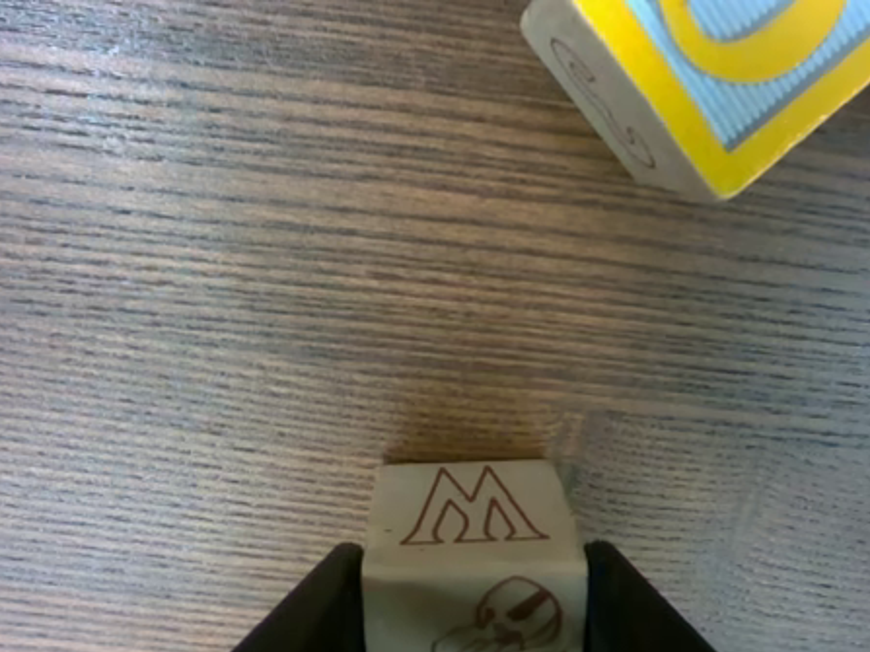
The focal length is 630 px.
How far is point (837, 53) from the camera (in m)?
0.064
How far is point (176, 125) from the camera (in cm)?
9.3
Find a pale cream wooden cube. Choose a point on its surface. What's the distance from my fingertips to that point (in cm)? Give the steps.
Where the fingertips would meet: pixel (473, 575), depth ~ 9.5 cm
Pale cream wooden cube: pixel (473, 573), depth ~ 8.2 cm
Ahead = object depth - fingertip depth = 8.2 - 9.5 = -1.3 cm
Right of the fingertips ~ 0.0 cm
Down from the fingertips ~ -0.5 cm
Total distance = sqrt(ahead**2 + right**2 + down**2) = sqrt((-1.3)**2 + 0.0**2 + (-0.5)**2) = 1.4 cm
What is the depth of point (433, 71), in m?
0.093
